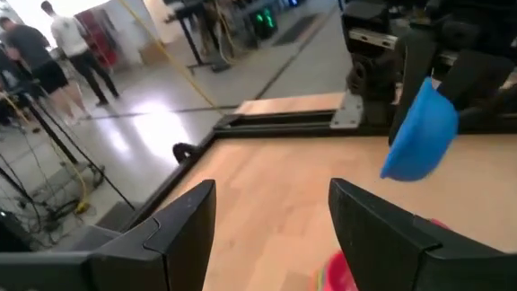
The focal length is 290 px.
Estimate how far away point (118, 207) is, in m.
2.349
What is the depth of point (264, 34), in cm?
499.4
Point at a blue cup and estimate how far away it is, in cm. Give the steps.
Position in the image: (429, 126)
Opposite edges: (402, 180), (445, 98)
Size in the image = sqrt((445 - 402)^2 + (180 - 98)^2) = 93 px
True size ≈ 4.8 cm
Depth = focal length * true size / size in the image = 290 * 4.8 / 93 = 15.0 cm
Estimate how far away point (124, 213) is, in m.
2.243
